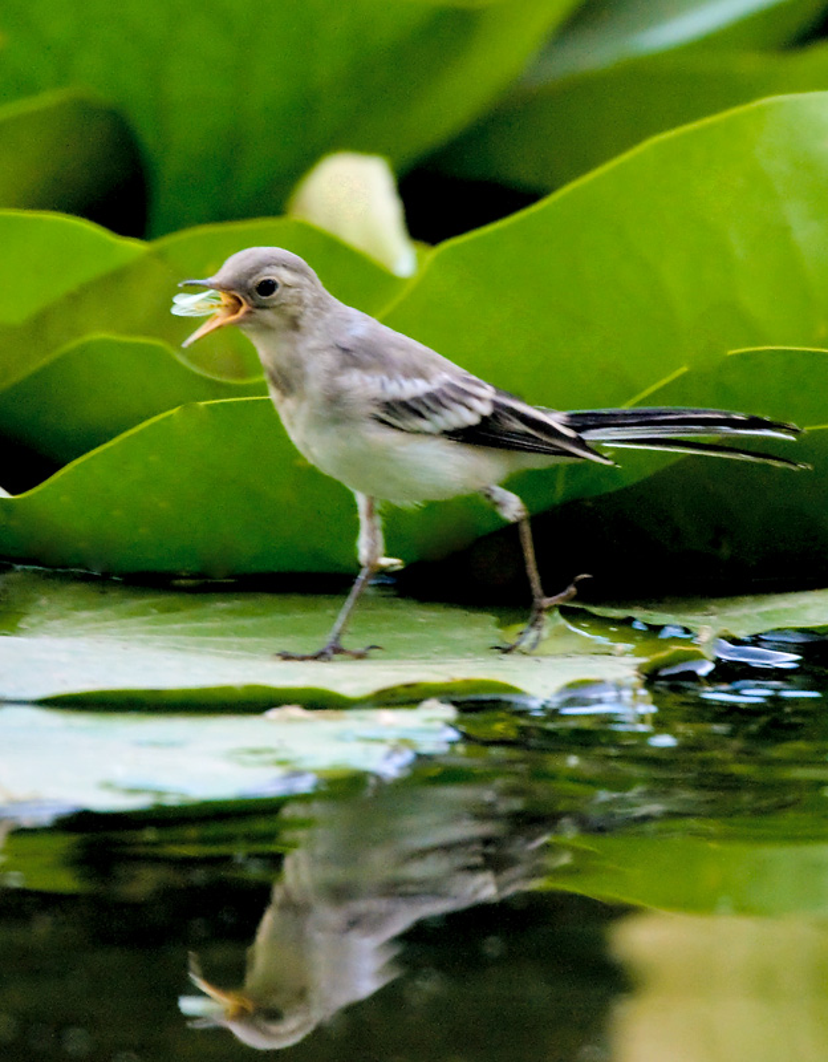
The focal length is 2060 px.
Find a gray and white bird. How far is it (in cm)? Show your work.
Location: (417, 412)
Endpoints: (173, 311), (794, 465)
Span in the image = √((794 − 173)² + (465 − 311)²) = 640 px
Real span ≈ 16.3 cm
Distance = focal length × real span / span in the image = 2060 × 16.3 / 640 = 52.5 cm
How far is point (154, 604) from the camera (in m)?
0.518
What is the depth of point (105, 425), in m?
0.569
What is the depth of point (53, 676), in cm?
43.9
